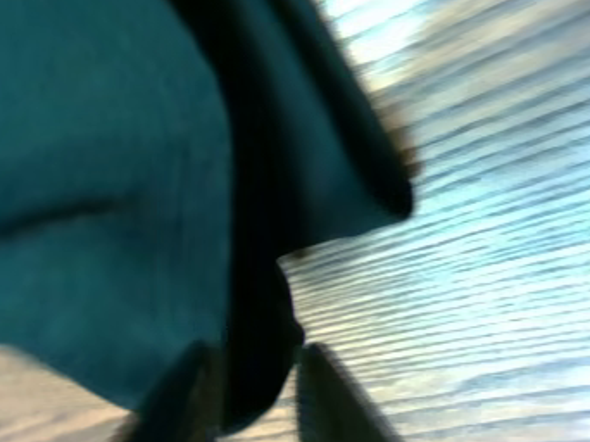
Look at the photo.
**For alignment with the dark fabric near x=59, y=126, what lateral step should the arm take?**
Measured left/right from the fingertips, the dark fabric near x=59, y=126 sits 0.060 m left.

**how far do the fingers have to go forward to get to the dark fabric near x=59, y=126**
For the fingertips to be even with the dark fabric near x=59, y=126, the arm must advance 0.086 m.

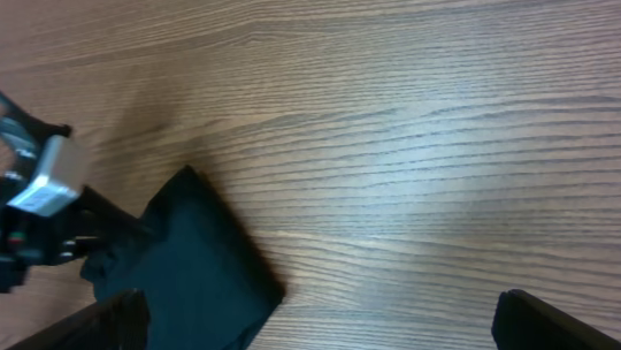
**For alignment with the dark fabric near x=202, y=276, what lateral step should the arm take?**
Measured left/right from the fingertips, the dark fabric near x=202, y=276 sits 0.120 m left.

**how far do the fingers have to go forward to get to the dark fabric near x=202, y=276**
For the fingertips to be even with the dark fabric near x=202, y=276, the arm must advance 0.224 m.

